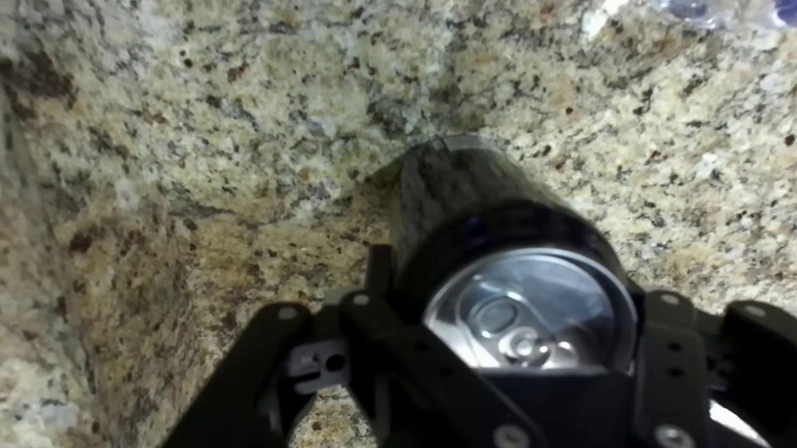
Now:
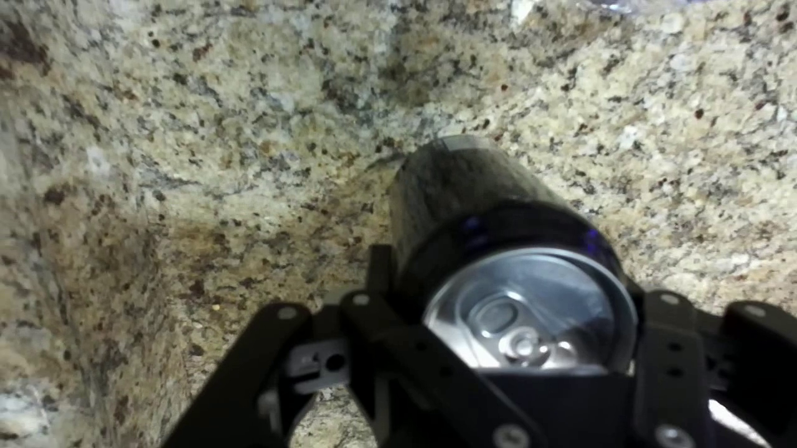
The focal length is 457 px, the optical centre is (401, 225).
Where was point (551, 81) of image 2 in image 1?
[623, 103]
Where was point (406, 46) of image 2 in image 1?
[461, 65]
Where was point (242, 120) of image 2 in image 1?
[280, 145]
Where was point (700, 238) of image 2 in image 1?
[779, 275]
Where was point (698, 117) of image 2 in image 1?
[788, 144]
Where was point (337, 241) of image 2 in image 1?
hidden
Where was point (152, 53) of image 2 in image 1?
[184, 74]
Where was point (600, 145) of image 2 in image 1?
[674, 174]
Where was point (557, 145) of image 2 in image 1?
[625, 174]
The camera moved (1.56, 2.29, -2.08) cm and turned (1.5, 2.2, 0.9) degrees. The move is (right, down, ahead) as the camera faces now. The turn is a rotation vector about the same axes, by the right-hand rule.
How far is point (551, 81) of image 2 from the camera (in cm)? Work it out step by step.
In image 1: (623, 103)
Lens distortion: small
Without the rotation = (623, 103) rotated by (-1.5, -2.2, -0.9) degrees = (599, 114)
Disparity in x = 599 - 551 = 48 px
Pixels from centre = 599 - 401 = 198 px
Depth = (focal length * move right - pixels from centre * move ahead) / disparity = (457 * 1.56 - 198 * (-2.08)) / 48 = (712.92 - (-411.84)) / 48 = 1124.76 / 48 = 23.4 cm
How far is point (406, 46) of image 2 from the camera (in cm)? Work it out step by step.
In image 1: (461, 65)
Lens distortion: small
Without the rotation = (461, 65) rotated by (-1.5, -2.2, -0.9) degrees = (440, 78)
Disparity in x = 440 - 406 = 34 px
Pixels from centre = 440 - 401 = 39 px
Depth = (focal length * move right - pixels from centre * move ahead) / disparity = (457 * 1.56 - 39 * (-2.08)) / 34 = (712.92 - (-81.12)) / 34 = 794.04 / 34 = 23.4 cm
